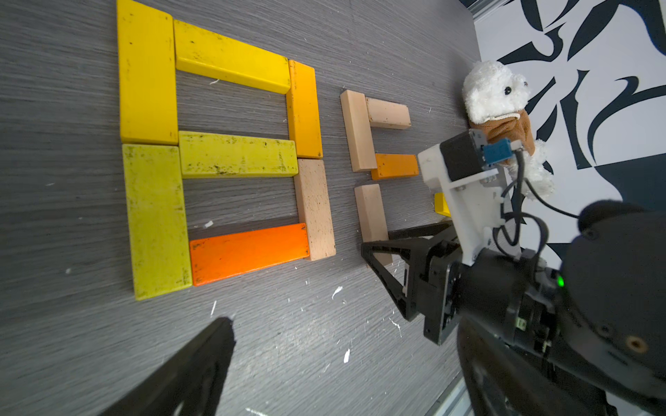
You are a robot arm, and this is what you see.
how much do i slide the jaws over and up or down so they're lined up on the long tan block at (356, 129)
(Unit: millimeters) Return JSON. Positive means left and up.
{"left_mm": -21, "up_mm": 35}

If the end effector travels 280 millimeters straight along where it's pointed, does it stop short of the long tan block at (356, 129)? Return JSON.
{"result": false}

